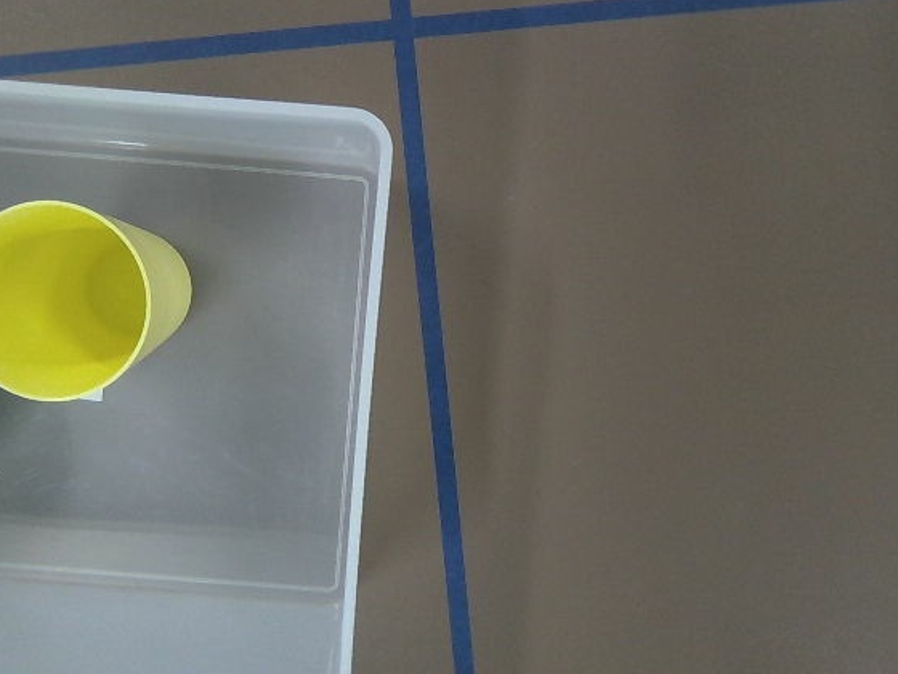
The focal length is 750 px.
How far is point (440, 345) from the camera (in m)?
0.369
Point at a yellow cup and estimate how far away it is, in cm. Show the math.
Position in the image: (66, 292)
Edge pixels: (29, 397), (99, 214)
Size in pixels = √((99 - 29)² + (397 - 214)²) = 196 px
True size ≈ 8.2 cm
Distance from the camera = focal length · true size / size in pixels = 750 · 8.2 / 196 = 31.4 cm
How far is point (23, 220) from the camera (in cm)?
28.9
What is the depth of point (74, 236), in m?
0.332
